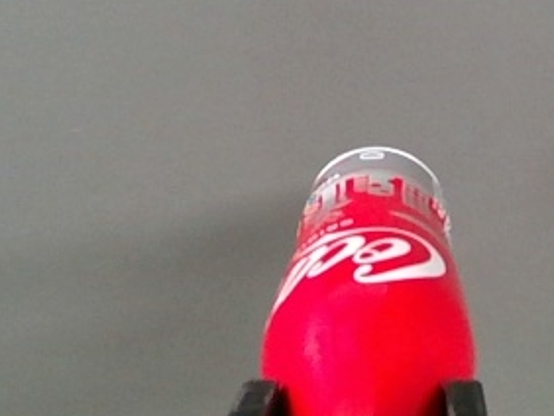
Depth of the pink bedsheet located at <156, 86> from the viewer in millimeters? not in the image
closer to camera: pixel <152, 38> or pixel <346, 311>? pixel <346, 311>
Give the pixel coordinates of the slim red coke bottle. <356, 367>
